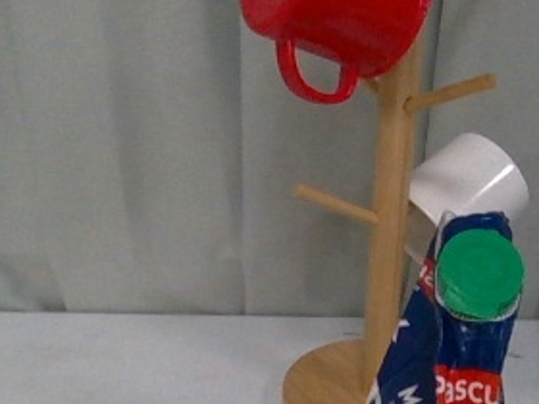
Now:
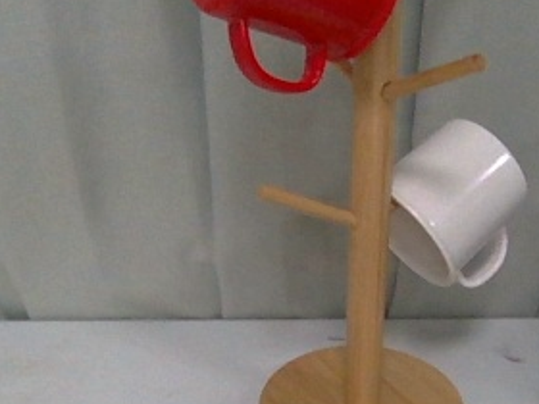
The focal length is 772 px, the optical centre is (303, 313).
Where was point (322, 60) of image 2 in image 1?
[354, 76]
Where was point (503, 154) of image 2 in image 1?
[508, 165]
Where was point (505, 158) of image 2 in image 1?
[509, 168]
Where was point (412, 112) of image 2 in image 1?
[427, 125]
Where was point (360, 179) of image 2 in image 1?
[383, 182]
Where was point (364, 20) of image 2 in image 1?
[393, 42]
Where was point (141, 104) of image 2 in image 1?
[183, 114]
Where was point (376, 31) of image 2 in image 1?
[402, 53]
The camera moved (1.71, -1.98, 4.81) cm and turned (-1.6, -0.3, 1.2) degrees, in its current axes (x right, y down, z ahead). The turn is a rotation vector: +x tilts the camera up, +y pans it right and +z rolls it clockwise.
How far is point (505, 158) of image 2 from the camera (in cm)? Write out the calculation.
Same point in image 1: (509, 168)
Lens distortion: small
Without the rotation = (509, 168) rotated by (1.6, 0.3, -1.2) degrees = (511, 141)
Disparity in y = 141 - 158 = -17 px
Pixels from centre = 141 - 313 = -172 px
Depth = (focal length × move down - pixels from centre × move ahead) / disparity = (772 × (-1.98) - (-172) × 4.81) / (-17) = (-1528.56 - (-827.32)) / (-17) = -701.24 / (-17) = 41.2 cm
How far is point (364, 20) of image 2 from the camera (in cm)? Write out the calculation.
Same point in image 1: (393, 42)
Lens distortion: small
Without the rotation = (393, 42) rotated by (1.6, 0.3, -1.2) degrees = (392, 15)
Disparity in x = 392 - 364 = 28 px
Pixels from centre = 392 - 303 = 89 px
Depth = (focal length × move right - pixels from centre × move ahead) / disparity = (772 × 1.71 - 89 × 4.81) / 28 = (1320.12 - 428.09) / 28 = 892.03 / 28 = 31.9 cm
